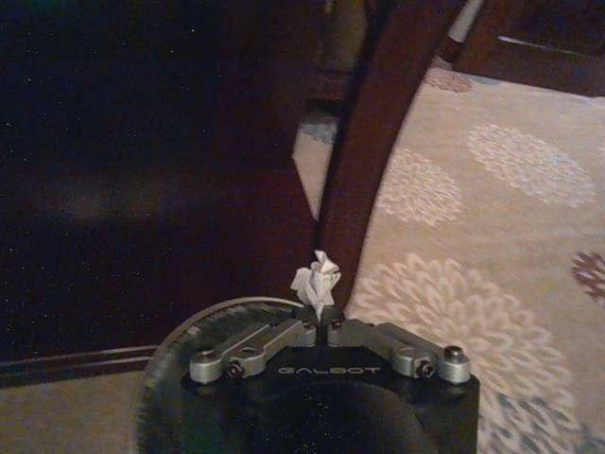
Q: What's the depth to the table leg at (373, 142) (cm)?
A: 41.2 cm.
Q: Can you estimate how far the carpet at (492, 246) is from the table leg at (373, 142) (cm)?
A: 65.4 cm.
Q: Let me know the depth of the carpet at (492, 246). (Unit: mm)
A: 913 mm.
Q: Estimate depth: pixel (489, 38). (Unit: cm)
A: 161.8 cm.
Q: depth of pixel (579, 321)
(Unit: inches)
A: 31.6 in.
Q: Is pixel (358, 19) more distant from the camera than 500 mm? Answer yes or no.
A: Yes.
